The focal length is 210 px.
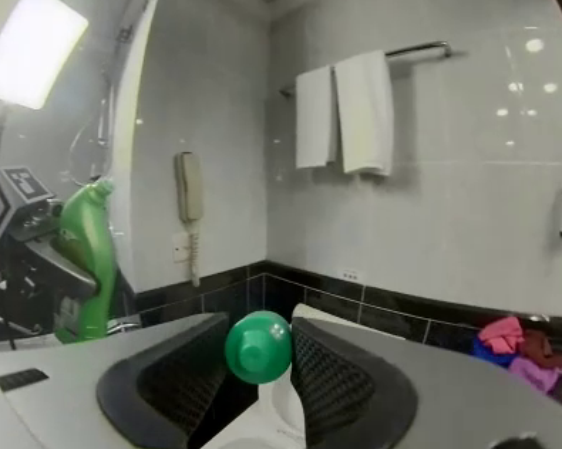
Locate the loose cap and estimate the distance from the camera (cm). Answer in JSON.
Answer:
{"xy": [259, 347], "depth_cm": 9.1}

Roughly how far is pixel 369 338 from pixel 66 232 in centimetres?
29.9

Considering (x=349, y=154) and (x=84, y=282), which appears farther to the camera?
(x=349, y=154)

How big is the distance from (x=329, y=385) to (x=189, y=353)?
0.183 ft

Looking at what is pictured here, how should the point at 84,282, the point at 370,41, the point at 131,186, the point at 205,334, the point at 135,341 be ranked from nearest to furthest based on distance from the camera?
the point at 135,341
the point at 205,334
the point at 84,282
the point at 131,186
the point at 370,41

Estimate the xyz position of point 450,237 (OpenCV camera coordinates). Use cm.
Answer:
(48.1, 4.5, 53.4)

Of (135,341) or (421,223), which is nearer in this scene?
(135,341)

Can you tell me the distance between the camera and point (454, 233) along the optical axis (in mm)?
526

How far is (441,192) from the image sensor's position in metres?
0.538

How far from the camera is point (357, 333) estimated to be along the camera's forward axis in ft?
0.291

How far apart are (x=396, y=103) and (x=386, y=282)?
1.867 ft

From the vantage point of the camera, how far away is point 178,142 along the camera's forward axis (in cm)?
60.4

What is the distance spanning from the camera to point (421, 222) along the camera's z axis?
58.1 cm

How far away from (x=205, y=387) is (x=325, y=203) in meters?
0.736

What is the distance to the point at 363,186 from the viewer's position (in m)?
0.683

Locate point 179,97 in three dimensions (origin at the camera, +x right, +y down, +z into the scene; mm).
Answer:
(-324, -413, 579)

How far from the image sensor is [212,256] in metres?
0.763

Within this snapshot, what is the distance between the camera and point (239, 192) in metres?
0.830
